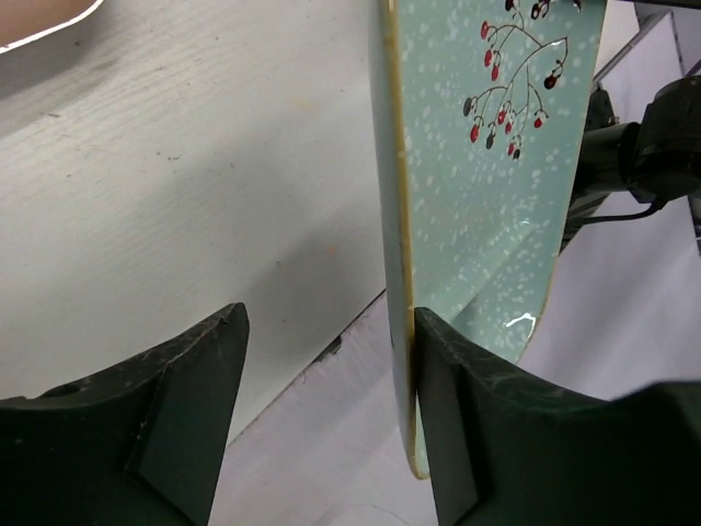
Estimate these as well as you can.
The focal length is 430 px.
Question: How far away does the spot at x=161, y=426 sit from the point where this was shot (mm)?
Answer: 85 millimeters

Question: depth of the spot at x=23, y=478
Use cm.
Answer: 5.4 centimeters

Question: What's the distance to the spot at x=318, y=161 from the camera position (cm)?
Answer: 28.5 centimeters

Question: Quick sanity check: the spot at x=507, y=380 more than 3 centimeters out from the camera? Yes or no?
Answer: yes

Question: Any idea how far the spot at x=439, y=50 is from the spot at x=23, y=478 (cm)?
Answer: 14.9 centimeters

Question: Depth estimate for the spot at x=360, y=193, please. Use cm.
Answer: 30.5 centimeters

